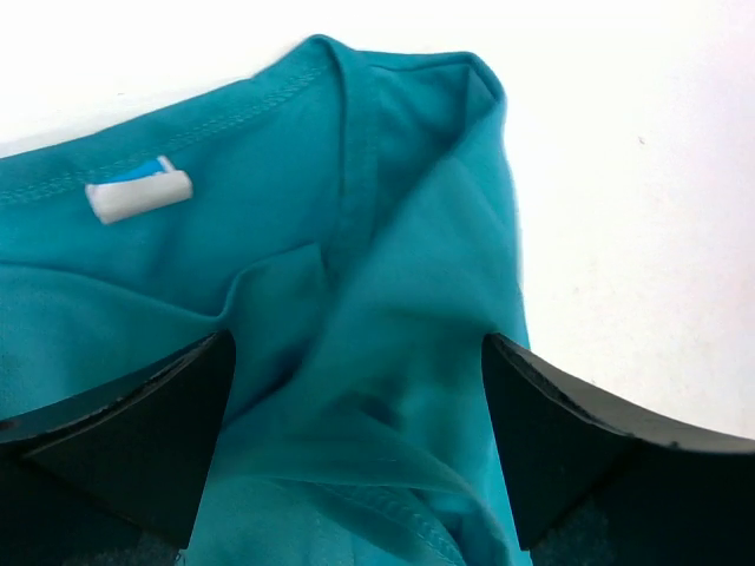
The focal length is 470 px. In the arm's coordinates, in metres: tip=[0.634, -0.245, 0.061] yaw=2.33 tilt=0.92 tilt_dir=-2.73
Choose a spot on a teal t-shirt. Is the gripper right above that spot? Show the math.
Teal t-shirt: pixel (345, 235)
Where the gripper would land: (348, 337)
Gap right in the picture ≈ 0.008 m
Gap up in the picture ≈ 0.037 m
Picture right, in the arm's axes = (cos(yaw), sin(yaw)) = (cos(2.33), sin(2.33)) = (-0.688, 0.725)
Picture up, in the arm's axes = (-sin(yaw), cos(yaw)) = (-0.725, -0.688)
Move = gap right × picture right + gap up × picture up = 0.008 × (-0.688, 0.725) + 0.037 × (-0.725, -0.688) = (-0.032, -0.020) m
Goal = tip + move = (0.634, -0.245) + (-0.032, -0.020) = (0.602, -0.265) m
Distance to move = √((-0.032)² + (-0.020)²) = 0.038 m
Lined up (within 0.02 m)? 0.038 ≥ 0.02, so no
